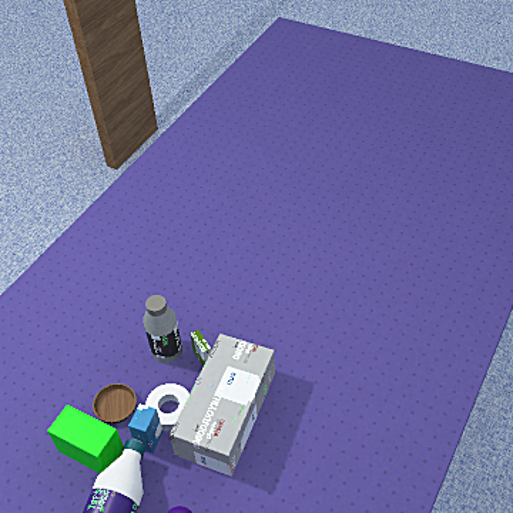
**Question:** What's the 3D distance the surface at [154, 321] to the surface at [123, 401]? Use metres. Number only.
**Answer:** 0.136

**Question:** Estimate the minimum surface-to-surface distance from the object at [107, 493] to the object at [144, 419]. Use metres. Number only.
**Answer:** 0.007

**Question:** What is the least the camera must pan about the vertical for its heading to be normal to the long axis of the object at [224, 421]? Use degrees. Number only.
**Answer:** 69

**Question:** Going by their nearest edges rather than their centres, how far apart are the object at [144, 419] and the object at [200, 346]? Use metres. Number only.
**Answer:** 0.117

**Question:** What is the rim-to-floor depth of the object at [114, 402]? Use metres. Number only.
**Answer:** 0.010

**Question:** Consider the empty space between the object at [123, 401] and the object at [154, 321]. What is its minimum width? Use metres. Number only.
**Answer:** 0.064

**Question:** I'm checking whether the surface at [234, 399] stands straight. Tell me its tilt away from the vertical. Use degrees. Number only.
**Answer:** 90

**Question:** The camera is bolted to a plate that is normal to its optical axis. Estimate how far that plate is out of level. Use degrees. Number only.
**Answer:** 41

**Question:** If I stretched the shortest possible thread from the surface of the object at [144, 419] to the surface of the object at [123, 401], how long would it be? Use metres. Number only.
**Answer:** 0.028

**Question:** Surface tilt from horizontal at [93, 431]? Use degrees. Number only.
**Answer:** 0

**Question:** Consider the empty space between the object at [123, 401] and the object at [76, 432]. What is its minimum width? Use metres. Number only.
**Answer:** 0.019

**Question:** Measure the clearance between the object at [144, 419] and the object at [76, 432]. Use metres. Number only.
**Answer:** 0.016

